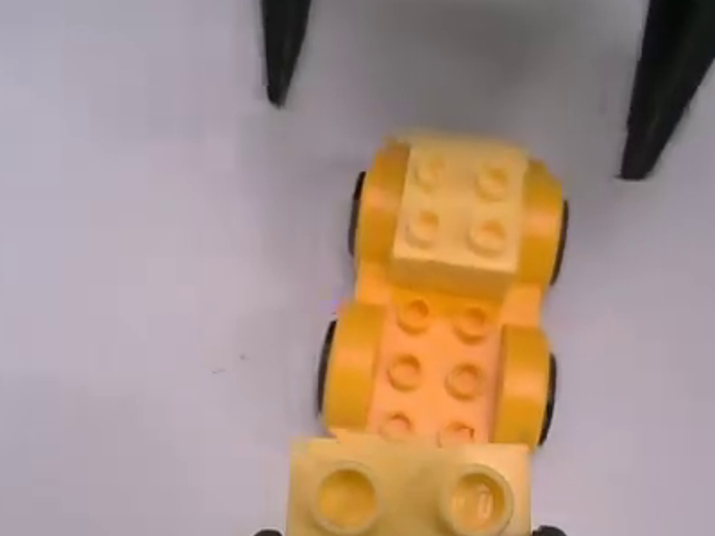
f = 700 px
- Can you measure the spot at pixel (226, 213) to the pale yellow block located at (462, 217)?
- Around 8.4 cm
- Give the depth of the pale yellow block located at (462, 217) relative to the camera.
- Around 17.9 cm
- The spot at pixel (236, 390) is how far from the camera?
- Around 20.2 cm
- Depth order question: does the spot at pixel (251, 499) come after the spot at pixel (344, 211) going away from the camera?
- No
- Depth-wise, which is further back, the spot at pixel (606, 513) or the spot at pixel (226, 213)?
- The spot at pixel (226, 213)
